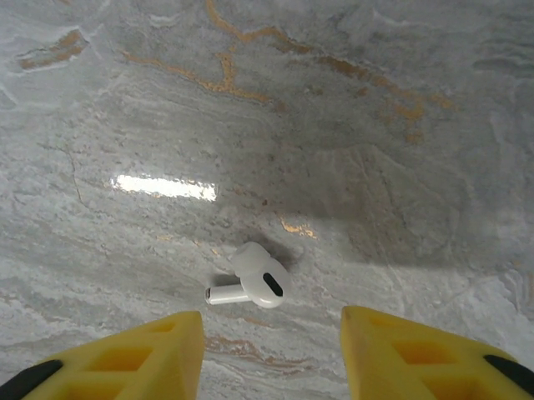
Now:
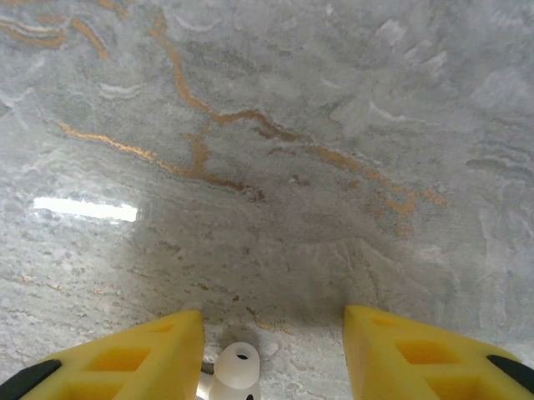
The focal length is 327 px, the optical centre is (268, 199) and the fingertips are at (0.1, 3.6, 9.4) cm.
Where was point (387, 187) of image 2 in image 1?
[394, 93]
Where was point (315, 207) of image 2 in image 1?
[329, 115]
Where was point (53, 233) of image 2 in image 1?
[122, 146]
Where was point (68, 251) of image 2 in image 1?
[133, 160]
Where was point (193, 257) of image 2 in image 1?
[227, 164]
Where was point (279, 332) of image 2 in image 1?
[303, 235]
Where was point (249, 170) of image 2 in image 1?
[270, 83]
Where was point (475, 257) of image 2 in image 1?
[488, 162]
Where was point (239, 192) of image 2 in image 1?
[263, 104]
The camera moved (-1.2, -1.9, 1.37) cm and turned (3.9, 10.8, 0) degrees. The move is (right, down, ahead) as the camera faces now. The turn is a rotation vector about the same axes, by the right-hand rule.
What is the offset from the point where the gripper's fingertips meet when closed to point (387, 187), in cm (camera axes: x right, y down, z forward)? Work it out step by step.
In image 1: (394, 93)
Lens distortion: small
With the camera's turn undone = (394, 93) rotated by (-3.9, -10.8, 0) degrees = (326, 122)
Disparity in y = 122 - 187 = -65 px
Pixels from centre = 122 - 199 = -77 px
Depth = (focal length * move down - pixels from centre * move ahead) / disparity = (327 * (-1.9) - (-77) * 1.37) / (-65) = (-621.3 - (-105.49)) / (-65) = -515.81 / (-65) = 7.9 cm
Right of the camera = (x - centre x) * depth / focal length = (387 - 268) * 7.9 / 327 = 2.9 cm
Down from the camera = (y - centre y) * depth / focal length = (187 - 199) * 7.9 / 327 = -0.3 cm
From the fingertips = (right, down, depth) - fingertips = (2.9, -0.3, 7.9) - (0.1, 3.6, 9.4) = (2.8, -3.9, -1.5) cm
Is that point where the fingertips would close? no
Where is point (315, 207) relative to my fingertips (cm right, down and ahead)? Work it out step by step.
In image 1: (329, 115)
Lens distortion: small
With the camera's turn undone = (329, 115) rotated by (-3.9, -10.8, 0) degrees = (266, 140)
Disparity in y = 140 - 207 = -67 px
Pixels from centre = 140 - 199 = -59 px
Depth = (focal length * move down - pixels from centre * move ahead) / disparity = (327 * (-1.9) - (-59) * 1.37) / (-67) = (-621.3 - (-80.83)) / (-67) = -540.47 / (-67) = 8.1 cm
Right of the camera = (x - centre x) * depth / focal length = (315 - 268) * 8.1 / 327 = 1.2 cm
Down from the camera = (y - centre y) * depth / focal length = (207 - 199) * 8.1 / 327 = 0.2 cm
From the fingertips = (right, down, depth) - fingertips = (1.2, 0.2, 8.1) - (0.1, 3.6, 9.4) = (1.1, -3.4, -1.3) cm
Is that point where the fingertips would close? no
